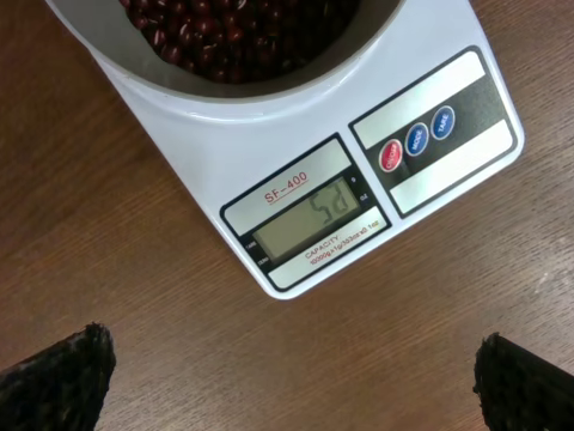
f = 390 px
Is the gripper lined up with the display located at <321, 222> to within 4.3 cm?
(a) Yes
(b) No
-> a
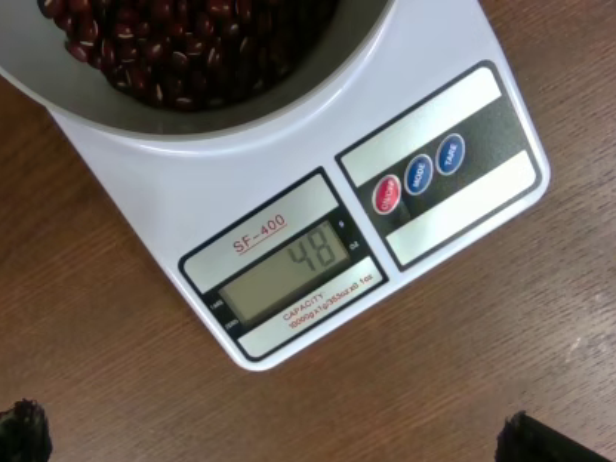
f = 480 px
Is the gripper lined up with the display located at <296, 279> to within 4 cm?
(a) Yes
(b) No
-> a
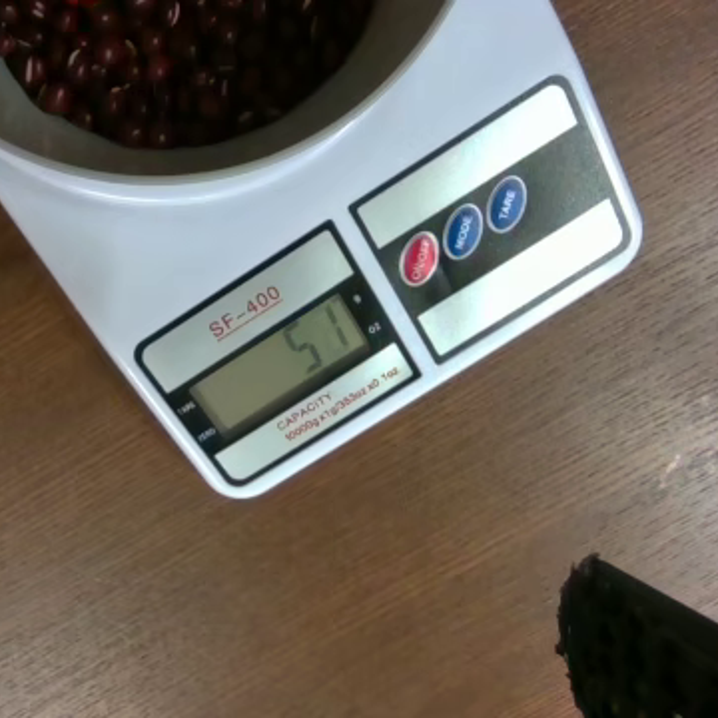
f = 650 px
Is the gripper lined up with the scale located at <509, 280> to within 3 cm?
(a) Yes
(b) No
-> b
